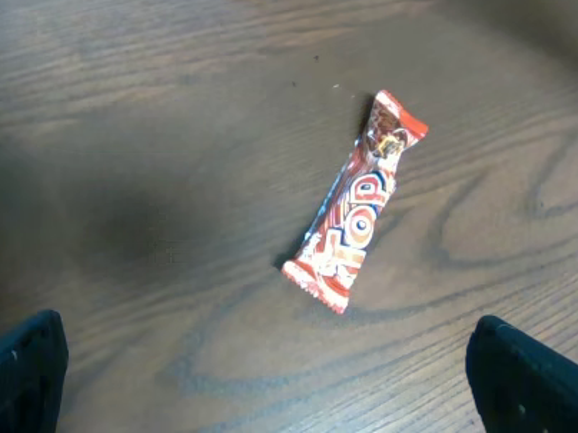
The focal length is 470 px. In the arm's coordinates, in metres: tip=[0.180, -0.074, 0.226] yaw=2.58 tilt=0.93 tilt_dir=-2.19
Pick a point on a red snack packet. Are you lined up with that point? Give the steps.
Red snack packet: pixel (325, 266)
Where the gripper would land, going straight down: (236, 389)
Gap right in the picture: about 0.062 m
Gap up in the picture: about 0.082 m
Picture right, in the arm's axes = (cos(yaw), sin(yaw)) = (cos(2.58), sin(2.58)) = (-0.846, 0.533)
Picture up, in the arm's axes = (-sin(yaw), cos(yaw)) = (-0.533, -0.846)
Move = gap right * picture right + gap up * picture up = 0.062 * (-0.846, 0.533) + 0.082 * (-0.533, -0.846) = (-0.096, -0.036) m
Target = tip + move = (0.180, -0.074) + (-0.096, -0.036) = (0.084, -0.110) m
Length of the move = sqrt((-0.096)^2 + (-0.036)^2) = 0.103 m
Lined up (within 0.02 m)? 0.103 >= 0.02, so no
